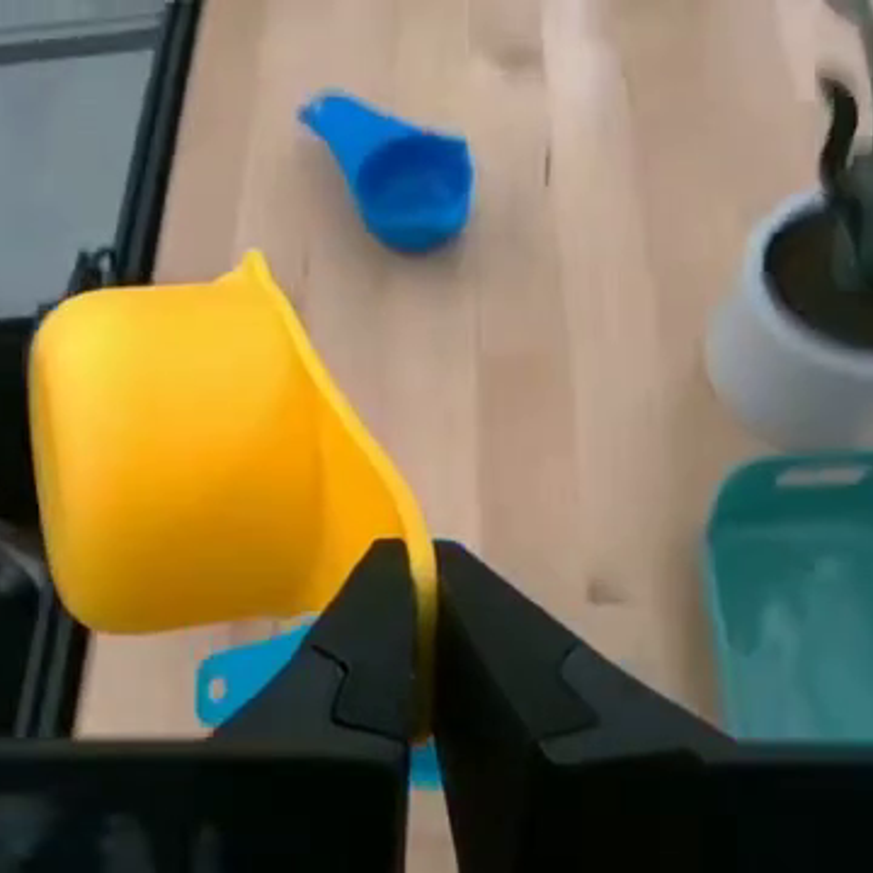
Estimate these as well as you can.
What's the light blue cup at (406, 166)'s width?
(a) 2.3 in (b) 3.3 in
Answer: a
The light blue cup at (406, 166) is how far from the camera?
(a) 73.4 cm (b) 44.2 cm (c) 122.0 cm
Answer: b
